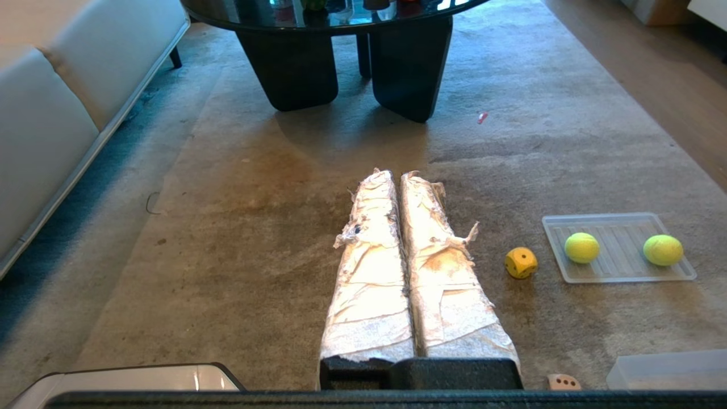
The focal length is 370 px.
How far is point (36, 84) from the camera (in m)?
0.824
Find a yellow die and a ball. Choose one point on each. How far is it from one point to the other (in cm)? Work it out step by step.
Yellow die: pixel (521, 260), depth ≈ 77.1 cm
Ball: pixel (581, 243), depth ≈ 78.8 cm
Offset in the image plane ≈ 14.4 cm
Depth offset = 78.8 - 77.1 = 1.7 cm
Distance = sqrt(offset in the image plane^2 + depth offset^2) = sqrt(14.4^2 + 1.7^2) = 14.5 cm
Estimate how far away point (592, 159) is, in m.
1.027
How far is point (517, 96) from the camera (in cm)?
126.8
